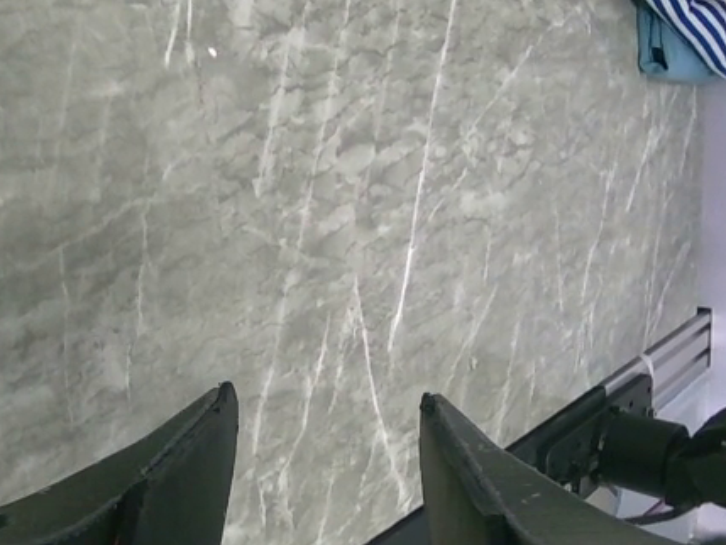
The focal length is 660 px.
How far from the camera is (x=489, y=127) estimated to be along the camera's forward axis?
41.2 centimetres

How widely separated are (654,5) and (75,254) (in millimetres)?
485

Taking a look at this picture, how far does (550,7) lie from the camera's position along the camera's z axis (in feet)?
1.490

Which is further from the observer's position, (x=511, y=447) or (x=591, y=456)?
(x=591, y=456)

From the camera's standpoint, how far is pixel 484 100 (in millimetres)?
407

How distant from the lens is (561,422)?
0.508 metres

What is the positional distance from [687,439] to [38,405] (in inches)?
18.36

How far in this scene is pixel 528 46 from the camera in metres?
0.439

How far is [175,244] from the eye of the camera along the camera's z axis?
0.262 m

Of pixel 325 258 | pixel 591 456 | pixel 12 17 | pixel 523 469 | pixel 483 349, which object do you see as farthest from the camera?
pixel 591 456

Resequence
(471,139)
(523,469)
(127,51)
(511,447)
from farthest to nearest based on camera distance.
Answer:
(511,447) → (471,139) → (127,51) → (523,469)

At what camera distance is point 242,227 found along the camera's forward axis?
0.937 feet

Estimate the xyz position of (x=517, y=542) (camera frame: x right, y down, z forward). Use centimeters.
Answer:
(1.6, 2.8, 6.7)

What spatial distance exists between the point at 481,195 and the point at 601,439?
0.827 feet

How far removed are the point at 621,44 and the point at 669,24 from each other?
0.047 m

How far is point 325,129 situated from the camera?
0.316 metres

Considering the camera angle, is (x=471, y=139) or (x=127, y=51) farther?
(x=471, y=139)

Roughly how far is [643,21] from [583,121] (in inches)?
4.96

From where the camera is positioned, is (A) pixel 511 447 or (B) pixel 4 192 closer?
(B) pixel 4 192

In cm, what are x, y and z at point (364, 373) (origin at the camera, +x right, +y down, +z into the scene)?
(0.1, 5.3, 34.7)

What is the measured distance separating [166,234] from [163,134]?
38 mm

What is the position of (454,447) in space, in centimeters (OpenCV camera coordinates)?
(1.5, 2.9, 10.6)

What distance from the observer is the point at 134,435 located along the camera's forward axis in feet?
0.832
